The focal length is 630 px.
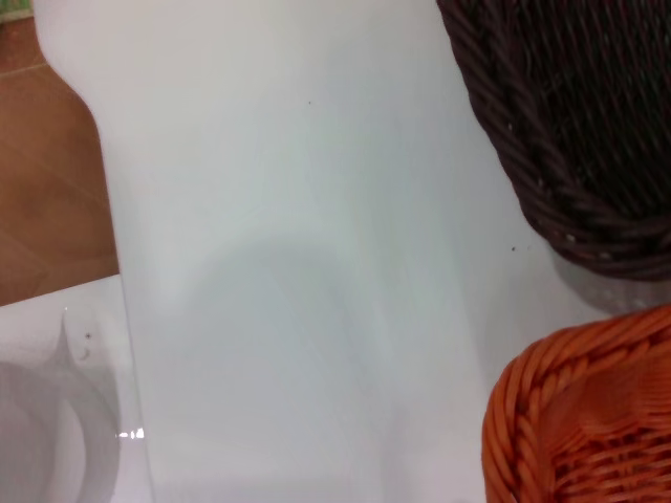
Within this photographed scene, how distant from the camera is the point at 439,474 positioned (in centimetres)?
26.1

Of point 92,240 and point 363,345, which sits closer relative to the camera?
point 363,345

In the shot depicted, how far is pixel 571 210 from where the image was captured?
18.6 cm

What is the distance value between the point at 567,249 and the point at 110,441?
67.4 centimetres

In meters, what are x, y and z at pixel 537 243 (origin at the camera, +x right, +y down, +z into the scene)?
(0.085, -0.004, 0.278)

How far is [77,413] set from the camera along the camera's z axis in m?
0.723

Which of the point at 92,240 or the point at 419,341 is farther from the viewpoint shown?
the point at 92,240

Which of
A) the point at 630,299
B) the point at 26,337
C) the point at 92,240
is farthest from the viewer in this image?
the point at 92,240

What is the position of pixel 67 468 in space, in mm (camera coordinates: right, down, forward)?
(-289, 227, 673)

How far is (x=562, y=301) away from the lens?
0.891 feet

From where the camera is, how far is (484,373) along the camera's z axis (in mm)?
268

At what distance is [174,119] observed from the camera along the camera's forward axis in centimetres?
30.4

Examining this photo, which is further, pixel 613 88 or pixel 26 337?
pixel 26 337

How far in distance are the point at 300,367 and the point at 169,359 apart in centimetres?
5.8

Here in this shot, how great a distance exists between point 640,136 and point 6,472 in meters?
0.633

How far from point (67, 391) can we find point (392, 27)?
61.5cm

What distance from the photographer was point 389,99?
0.298 m

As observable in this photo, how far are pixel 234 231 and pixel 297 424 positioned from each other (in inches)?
3.57

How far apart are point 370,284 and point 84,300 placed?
24.37 inches

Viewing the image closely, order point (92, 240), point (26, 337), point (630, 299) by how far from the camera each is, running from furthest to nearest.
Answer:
point (92, 240) → point (26, 337) → point (630, 299)

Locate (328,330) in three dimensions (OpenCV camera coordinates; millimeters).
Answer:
(-6, 34, 277)

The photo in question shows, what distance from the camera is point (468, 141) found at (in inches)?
11.44

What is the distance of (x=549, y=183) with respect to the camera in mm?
189
